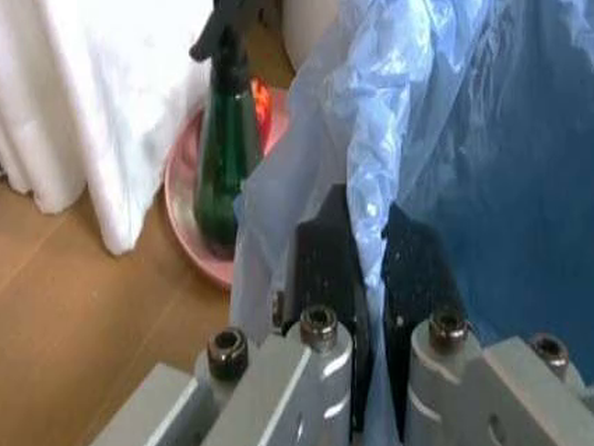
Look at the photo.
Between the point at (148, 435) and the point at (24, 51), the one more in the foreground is the point at (148, 435).
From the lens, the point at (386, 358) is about 10 cm away.
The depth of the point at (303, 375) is 8 cm.
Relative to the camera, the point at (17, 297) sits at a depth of 44 cm.
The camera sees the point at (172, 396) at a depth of 8 cm.
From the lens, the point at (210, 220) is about 44 cm away.
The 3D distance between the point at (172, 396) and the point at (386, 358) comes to 5 cm.
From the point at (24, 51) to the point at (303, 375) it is 37 cm.
